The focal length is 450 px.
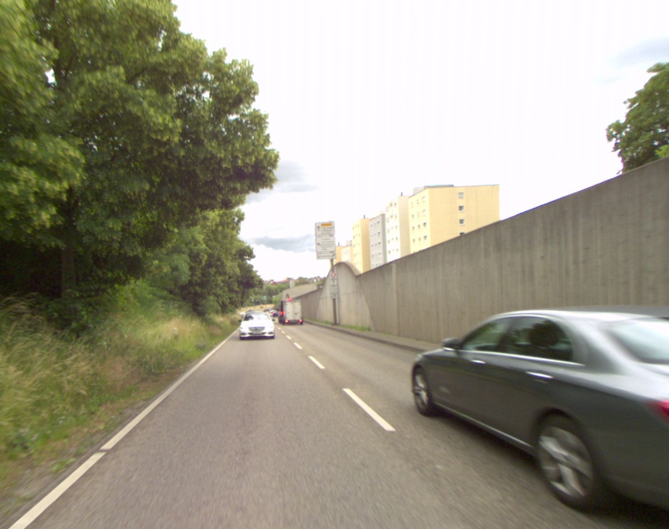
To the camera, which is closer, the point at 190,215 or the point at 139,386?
the point at 139,386

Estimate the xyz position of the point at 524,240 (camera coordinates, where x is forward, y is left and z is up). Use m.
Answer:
(10.61, -3.90, 0.45)

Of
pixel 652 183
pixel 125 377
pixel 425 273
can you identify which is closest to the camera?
pixel 652 183

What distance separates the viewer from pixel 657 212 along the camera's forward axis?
7.39m

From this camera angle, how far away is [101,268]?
1219cm

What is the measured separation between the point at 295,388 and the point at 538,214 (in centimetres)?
605

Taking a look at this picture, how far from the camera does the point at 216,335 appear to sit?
80.6 feet

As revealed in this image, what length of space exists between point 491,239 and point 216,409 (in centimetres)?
808

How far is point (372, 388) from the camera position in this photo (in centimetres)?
898

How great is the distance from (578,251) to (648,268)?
153 cm

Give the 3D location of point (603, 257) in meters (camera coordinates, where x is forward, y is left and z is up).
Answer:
(8.38, -4.30, 0.04)

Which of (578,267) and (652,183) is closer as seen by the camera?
(652,183)

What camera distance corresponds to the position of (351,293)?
29.6m

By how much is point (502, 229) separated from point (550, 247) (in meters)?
1.86

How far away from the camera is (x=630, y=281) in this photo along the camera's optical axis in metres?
7.82

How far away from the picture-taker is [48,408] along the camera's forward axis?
19.3 feet

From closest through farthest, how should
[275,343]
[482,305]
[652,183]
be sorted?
[652,183]
[482,305]
[275,343]

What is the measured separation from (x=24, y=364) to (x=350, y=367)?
25.8 feet

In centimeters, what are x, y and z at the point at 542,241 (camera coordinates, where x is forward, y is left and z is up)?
(997, -400, 38)

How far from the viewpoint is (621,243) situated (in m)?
8.03

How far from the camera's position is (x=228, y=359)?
14.4m

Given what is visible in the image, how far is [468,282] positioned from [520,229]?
9.36ft

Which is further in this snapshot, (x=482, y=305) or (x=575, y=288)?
(x=482, y=305)
